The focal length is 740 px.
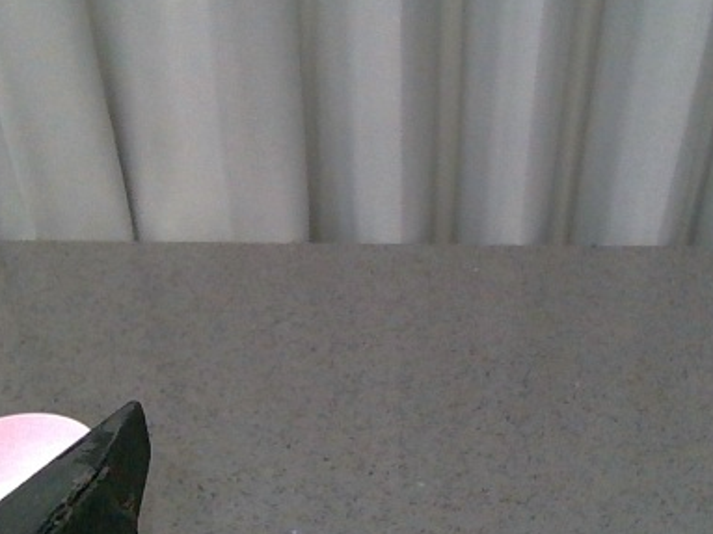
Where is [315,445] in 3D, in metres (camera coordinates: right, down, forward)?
(-0.027, 0.119, 0.495)

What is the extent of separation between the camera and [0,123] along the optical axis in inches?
26.89

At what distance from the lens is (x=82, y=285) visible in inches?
26.31

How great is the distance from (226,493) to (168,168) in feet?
1.142

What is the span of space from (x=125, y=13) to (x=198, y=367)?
306 mm

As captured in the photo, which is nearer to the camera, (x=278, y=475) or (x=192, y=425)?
(x=278, y=475)

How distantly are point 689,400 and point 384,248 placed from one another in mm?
307

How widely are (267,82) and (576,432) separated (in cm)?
38.3

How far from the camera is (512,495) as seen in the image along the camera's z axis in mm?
454

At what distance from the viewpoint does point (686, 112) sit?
2.148ft

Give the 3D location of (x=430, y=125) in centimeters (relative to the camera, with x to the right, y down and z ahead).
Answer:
(7.0, -13.3, 69.4)

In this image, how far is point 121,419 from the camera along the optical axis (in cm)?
9.3

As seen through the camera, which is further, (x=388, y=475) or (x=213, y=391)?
(x=213, y=391)

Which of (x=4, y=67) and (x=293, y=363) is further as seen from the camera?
(x=4, y=67)

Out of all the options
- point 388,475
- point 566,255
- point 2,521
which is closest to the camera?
point 2,521

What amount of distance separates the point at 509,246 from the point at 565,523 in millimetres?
331

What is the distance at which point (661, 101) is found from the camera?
2.149ft

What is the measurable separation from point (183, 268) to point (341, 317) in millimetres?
168

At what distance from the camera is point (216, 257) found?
27.72 inches

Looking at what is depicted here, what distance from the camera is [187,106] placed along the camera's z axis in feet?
2.170

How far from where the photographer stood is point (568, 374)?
0.548 m

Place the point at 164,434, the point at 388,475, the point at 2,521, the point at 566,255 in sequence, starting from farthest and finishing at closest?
1. the point at 566,255
2. the point at 164,434
3. the point at 388,475
4. the point at 2,521

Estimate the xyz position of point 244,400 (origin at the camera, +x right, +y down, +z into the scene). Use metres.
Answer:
(-0.079, 0.096, 0.534)
